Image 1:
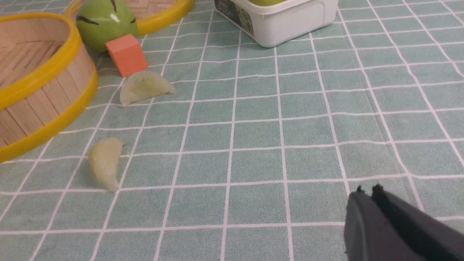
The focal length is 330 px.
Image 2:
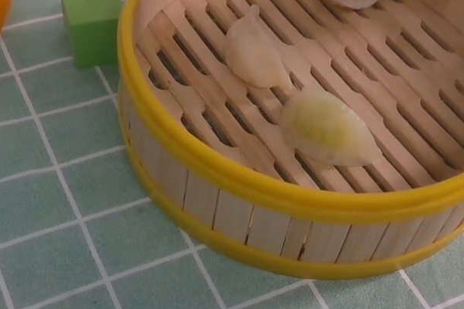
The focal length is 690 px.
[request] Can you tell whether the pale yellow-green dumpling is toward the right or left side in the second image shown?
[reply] Right.
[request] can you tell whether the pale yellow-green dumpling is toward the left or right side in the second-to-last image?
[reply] Left.
